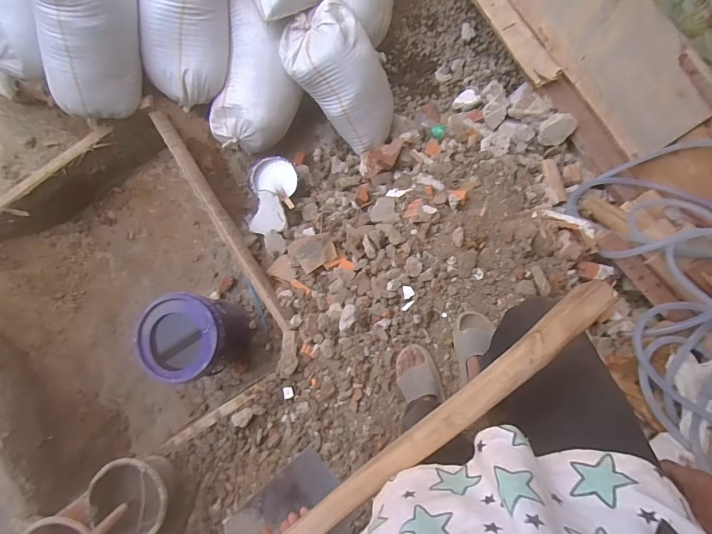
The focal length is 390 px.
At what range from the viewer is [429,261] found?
1168 millimetres

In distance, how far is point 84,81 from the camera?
4.049 feet

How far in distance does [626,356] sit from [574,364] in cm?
70.3

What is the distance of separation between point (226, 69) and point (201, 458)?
1.346 metres

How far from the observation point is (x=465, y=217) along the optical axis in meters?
1.171

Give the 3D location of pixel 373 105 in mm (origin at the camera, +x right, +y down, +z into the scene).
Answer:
(64, -586, 1402)

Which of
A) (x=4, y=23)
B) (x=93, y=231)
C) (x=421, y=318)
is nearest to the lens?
(x=421, y=318)

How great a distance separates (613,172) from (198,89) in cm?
149.6

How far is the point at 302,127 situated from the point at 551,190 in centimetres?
101.5

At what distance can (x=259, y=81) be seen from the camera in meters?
1.376

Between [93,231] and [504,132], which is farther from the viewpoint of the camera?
[93,231]

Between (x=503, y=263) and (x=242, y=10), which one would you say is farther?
(x=242, y=10)

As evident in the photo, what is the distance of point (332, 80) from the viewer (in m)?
1.305

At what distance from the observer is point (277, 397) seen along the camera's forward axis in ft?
4.176

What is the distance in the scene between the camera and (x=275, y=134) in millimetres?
1518

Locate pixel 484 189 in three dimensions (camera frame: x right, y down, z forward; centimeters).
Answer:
(42.7, -25.7, 128.2)

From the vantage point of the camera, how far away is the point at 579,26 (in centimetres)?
128.7

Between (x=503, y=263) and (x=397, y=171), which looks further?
(x=397, y=171)

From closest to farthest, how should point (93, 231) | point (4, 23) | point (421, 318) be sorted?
1. point (421, 318)
2. point (4, 23)
3. point (93, 231)

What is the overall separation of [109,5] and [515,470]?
155.0 centimetres

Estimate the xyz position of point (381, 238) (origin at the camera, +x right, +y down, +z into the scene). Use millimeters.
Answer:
(83, -92, 1235)

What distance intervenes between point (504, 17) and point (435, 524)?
5.343 feet

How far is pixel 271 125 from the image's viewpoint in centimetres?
147.1
